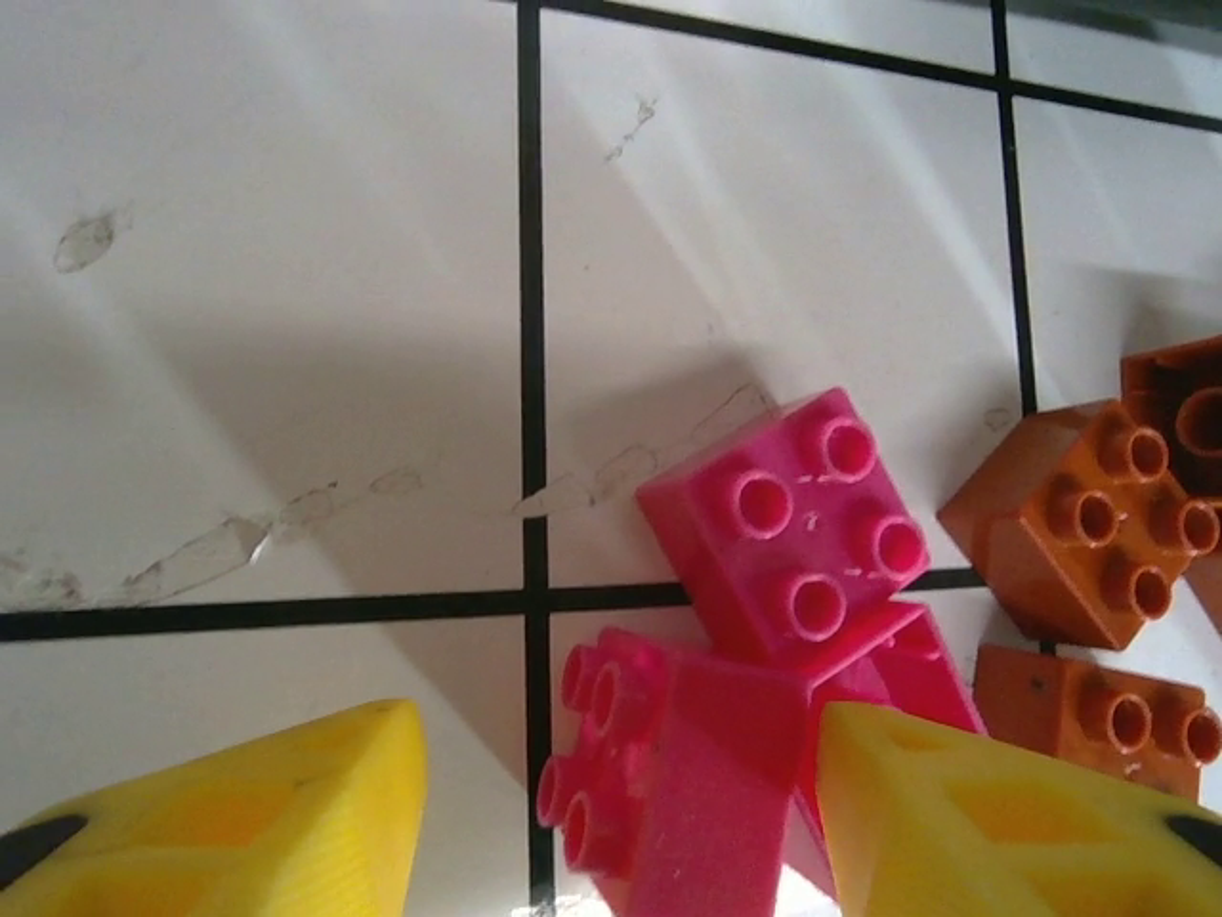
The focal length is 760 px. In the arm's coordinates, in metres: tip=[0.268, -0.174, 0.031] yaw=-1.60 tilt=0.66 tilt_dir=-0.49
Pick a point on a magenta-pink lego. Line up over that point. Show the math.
Magenta-pink lego: at (673, 791)
Where the gripper would land: (618, 738)
Error right in the picture ≈ 0.004 m
Error up in the picture ≈ -0.005 m
Picture right, in the arm's axes = (cos(yaw), sin(yaw)) = (cos(-1.60), sin(-1.60)) = (-0.029, -1.000)
Picture up, in the arm's axes = (-sin(yaw), cos(yaw)) = (1.000, -0.029)
Move = error right · picture right + error up · picture up = 0.004 · (-0.029, -1.000) + (-0.005) · (1.000, -0.029) = (-0.005, -0.004) m
Goal = tip + move = (0.268, -0.174) + (-0.005, -0.004) = (0.263, -0.178) m
Distance to move = √((-0.005)² + (-0.004)²) = 0.006 m
Lined up before the move (within 0.02 m)? 0.006 < 0.02, so yes
